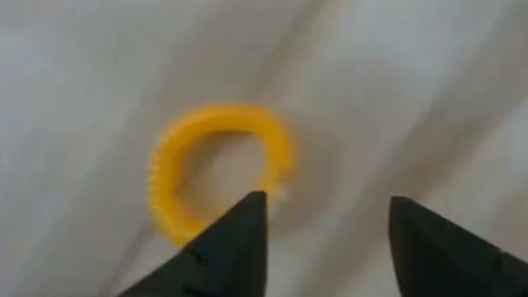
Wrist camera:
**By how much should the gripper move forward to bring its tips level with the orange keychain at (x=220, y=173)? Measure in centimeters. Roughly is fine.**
roughly 5 cm

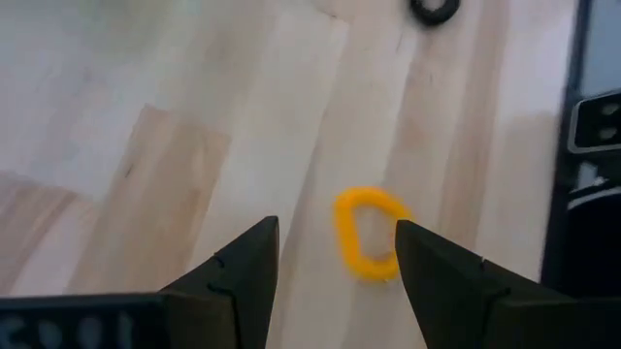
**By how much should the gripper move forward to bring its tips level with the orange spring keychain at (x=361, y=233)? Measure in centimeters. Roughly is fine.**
roughly 6 cm

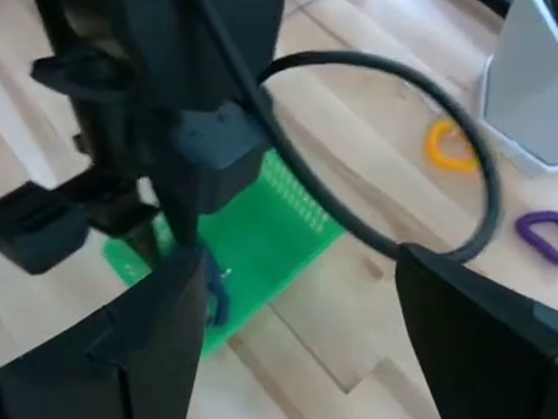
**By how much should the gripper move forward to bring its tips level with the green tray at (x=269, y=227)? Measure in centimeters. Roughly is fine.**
roughly 27 cm

